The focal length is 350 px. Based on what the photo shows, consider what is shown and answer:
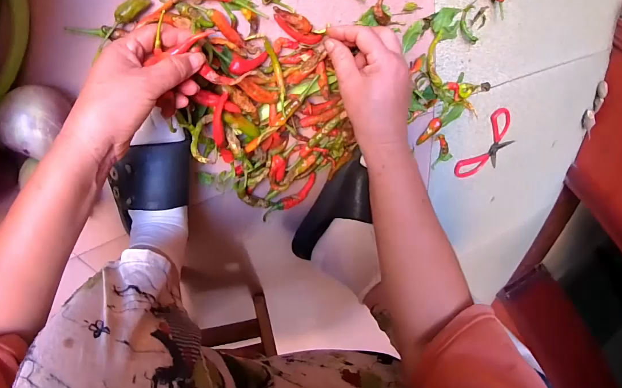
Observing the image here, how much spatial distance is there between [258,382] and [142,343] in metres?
0.219

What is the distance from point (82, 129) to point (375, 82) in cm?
23.9

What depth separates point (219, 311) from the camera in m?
0.693

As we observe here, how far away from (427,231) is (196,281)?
529mm

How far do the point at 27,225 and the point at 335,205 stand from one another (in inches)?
15.66

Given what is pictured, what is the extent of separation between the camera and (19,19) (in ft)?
0.682

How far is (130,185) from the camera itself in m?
0.342

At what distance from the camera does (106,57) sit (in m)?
0.214

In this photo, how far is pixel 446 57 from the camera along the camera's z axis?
453mm

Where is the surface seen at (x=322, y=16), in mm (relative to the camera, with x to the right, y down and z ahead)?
(15, -194, 349)

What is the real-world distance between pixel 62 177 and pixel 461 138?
1.958 feet

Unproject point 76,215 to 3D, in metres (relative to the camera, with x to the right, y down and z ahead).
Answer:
(-0.172, 0.015, 0.218)

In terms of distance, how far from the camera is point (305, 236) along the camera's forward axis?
0.557 meters

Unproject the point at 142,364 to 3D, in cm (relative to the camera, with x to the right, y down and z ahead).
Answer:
(-9.0, 9.3, 15.9)

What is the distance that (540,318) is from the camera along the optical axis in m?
1.566

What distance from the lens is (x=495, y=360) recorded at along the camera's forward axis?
223mm

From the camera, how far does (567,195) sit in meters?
1.044
